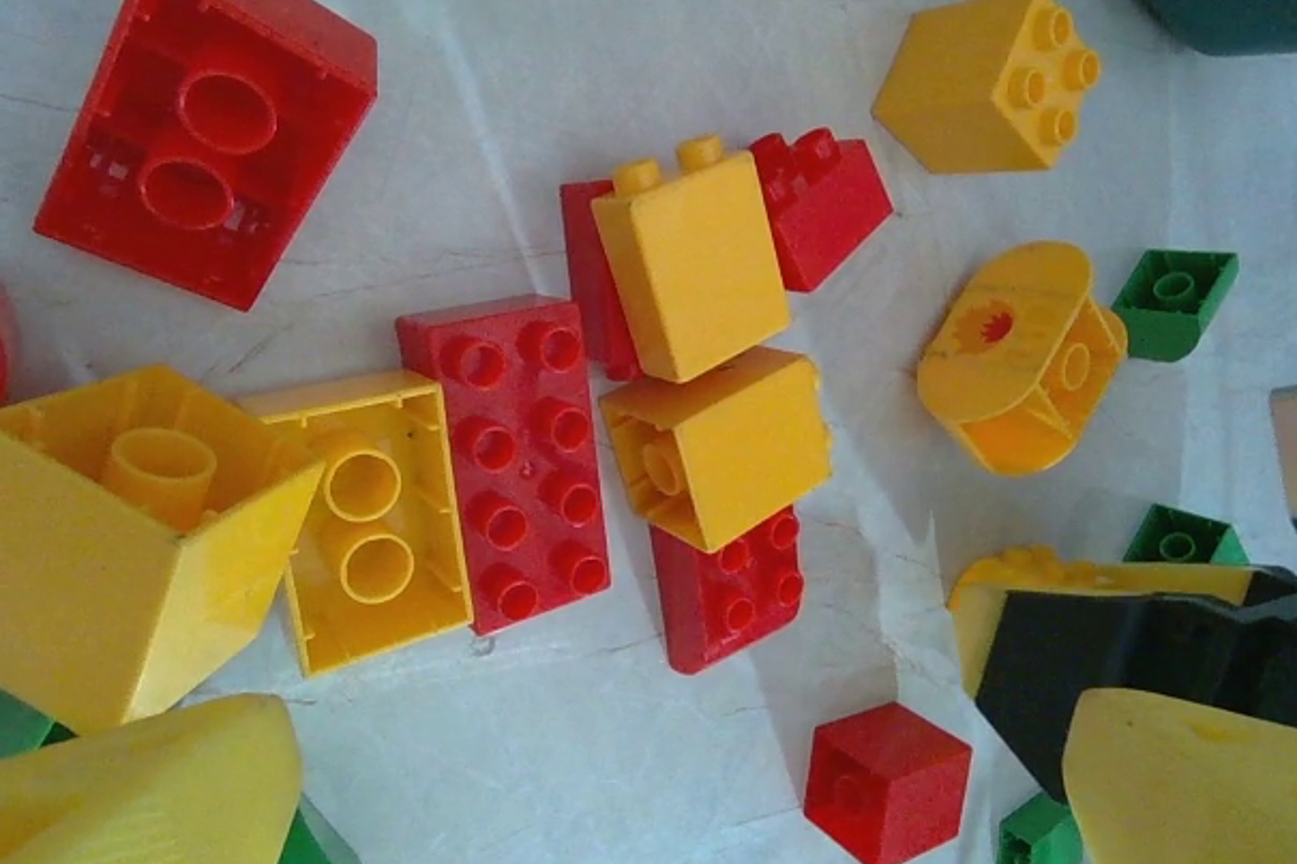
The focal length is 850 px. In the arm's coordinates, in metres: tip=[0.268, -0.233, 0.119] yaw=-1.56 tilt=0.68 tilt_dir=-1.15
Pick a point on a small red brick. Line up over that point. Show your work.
Small red brick: at (884, 785)
Spot straight below the gripper: (420, 543)
Offset right in the picture ≈ 0.125 m
Offset up in the picture ≈ -0.097 m
Picture right, in the arm's axes = (cos(yaw), sin(yaw)) = (cos(-1.56), sin(-1.56)) = (0.011, -1.000)
Picture up, in the arm's axes = (-sin(yaw), cos(yaw)) = (1.000, 0.011)
Move = offset right × picture right + offset up × picture up = 0.125 × (0.011, -1.000) + (-0.097) × (1.000, 0.011) = (-0.096, -0.126) m
Goal = tip + move = (0.268, -0.233) + (-0.096, -0.126) = (0.172, -0.359) m
Length of the move = √((-0.096)² + (-0.126)²) = 0.158 m
Already lined up (within 0.02 m)? 0.158 ≥ 0.02, so no
